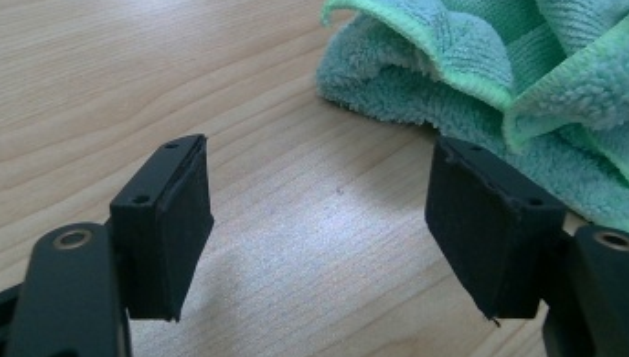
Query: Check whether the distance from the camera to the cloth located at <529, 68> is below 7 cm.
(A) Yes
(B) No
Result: B
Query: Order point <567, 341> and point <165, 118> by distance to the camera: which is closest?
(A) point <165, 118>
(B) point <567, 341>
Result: B
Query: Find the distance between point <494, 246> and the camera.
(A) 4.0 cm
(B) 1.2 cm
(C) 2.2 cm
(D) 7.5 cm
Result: D
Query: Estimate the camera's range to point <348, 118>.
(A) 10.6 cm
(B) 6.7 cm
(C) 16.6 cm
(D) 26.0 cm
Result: C
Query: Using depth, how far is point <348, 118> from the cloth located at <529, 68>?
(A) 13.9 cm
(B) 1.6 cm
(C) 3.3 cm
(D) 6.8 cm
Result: D
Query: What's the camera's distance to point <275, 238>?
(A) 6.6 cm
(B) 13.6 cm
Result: B
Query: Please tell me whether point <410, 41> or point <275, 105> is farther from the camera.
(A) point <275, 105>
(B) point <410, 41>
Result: A
